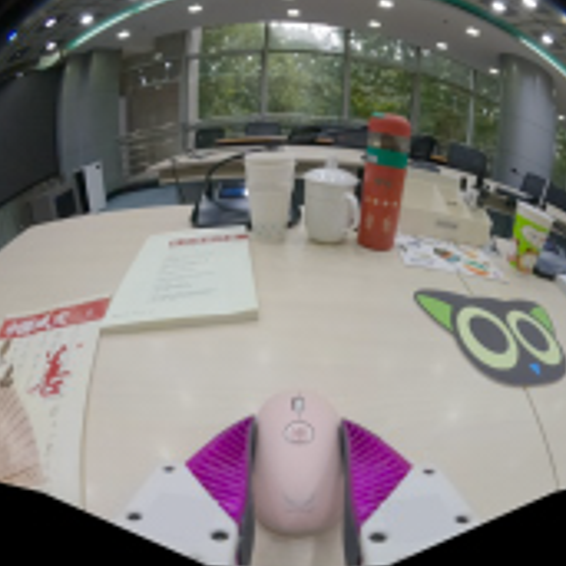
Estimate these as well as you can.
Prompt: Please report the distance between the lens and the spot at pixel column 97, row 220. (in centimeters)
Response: Roughly 64.4 centimeters

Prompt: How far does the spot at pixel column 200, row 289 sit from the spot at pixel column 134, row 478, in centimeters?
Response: Roughly 22.2 centimeters

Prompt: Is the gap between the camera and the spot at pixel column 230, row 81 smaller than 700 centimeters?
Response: Yes

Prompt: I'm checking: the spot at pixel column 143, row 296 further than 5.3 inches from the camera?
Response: Yes

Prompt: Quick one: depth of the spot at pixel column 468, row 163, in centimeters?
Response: Roughly 252.7 centimeters

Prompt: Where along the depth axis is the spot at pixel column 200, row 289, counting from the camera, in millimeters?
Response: Roughly 330 millimeters

